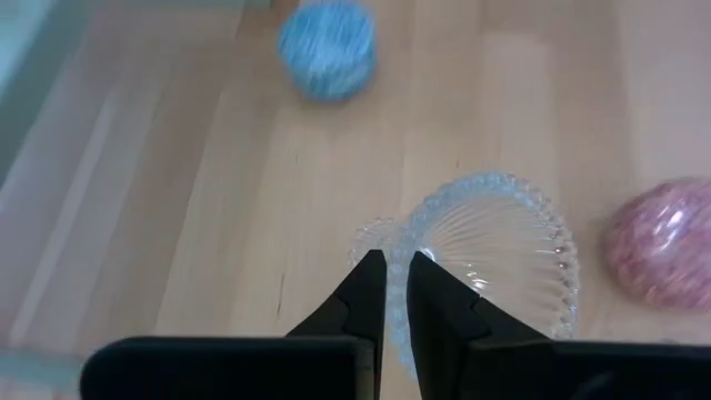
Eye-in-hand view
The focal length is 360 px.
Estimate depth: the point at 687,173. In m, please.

0.209 meters

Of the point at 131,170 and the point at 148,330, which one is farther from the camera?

the point at 131,170

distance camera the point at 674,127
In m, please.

0.220 meters

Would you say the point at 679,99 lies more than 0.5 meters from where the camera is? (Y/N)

N

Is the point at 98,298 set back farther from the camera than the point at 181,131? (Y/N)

N

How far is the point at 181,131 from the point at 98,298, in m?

0.121 meters

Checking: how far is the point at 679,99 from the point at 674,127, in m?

0.021 meters

